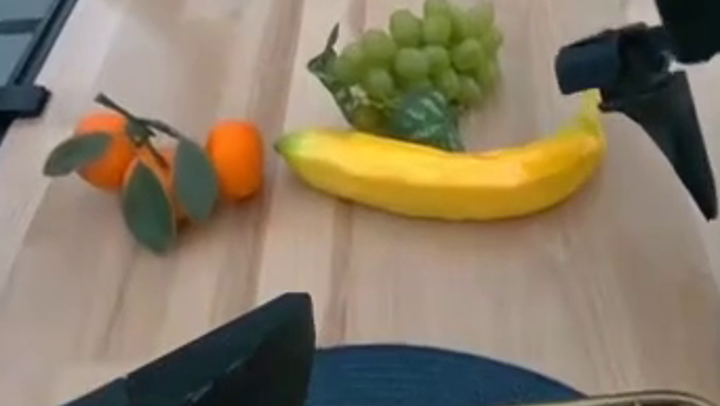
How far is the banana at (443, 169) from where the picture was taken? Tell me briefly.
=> Approximately 35.5 cm.
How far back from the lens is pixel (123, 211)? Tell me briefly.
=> Depth: 38.4 cm.
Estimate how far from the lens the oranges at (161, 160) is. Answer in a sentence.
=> It's about 38.5 cm away.
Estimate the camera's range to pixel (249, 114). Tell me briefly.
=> Roughly 45.4 cm from the viewpoint.
